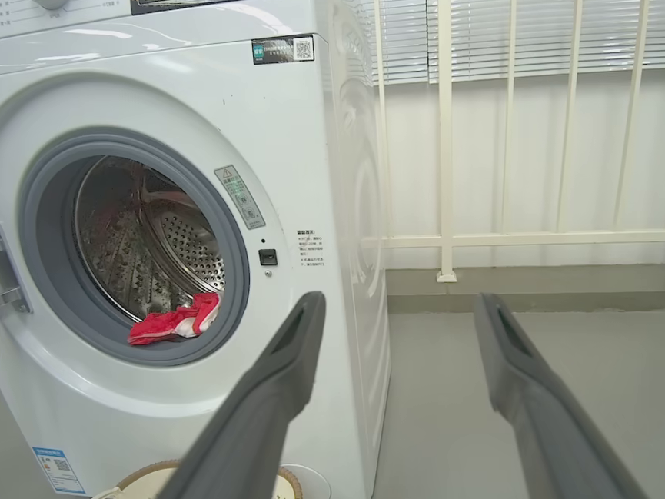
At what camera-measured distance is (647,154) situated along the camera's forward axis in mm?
1082

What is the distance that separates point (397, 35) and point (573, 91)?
0.569m

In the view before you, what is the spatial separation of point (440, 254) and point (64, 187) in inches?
41.95

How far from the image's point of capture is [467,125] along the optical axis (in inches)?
46.30

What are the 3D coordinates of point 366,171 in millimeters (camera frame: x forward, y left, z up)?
(631, -58, 131)

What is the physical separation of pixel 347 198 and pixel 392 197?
2.595 ft

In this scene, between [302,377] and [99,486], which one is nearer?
[302,377]

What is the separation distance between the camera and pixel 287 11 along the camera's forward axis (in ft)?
1.258

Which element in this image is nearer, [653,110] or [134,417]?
[134,417]

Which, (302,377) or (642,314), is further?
(642,314)

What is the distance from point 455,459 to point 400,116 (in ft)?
3.166

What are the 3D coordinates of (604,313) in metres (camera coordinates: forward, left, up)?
(1.042, -0.826, -0.197)

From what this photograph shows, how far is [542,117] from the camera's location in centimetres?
111.6

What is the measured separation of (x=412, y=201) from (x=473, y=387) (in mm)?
647

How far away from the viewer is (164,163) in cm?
48.1

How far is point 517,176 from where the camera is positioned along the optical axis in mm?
1189

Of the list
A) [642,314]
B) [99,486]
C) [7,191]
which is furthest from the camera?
[642,314]

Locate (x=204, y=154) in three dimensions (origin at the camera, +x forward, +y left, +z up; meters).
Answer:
(0.469, 0.149, 0.114)

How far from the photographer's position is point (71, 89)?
0.475m

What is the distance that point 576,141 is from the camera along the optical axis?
1115 mm

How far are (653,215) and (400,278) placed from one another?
2.964 ft

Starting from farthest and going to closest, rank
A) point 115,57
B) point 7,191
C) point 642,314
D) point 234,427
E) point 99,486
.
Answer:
point 642,314
point 99,486
point 7,191
point 115,57
point 234,427

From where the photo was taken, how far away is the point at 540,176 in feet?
3.844
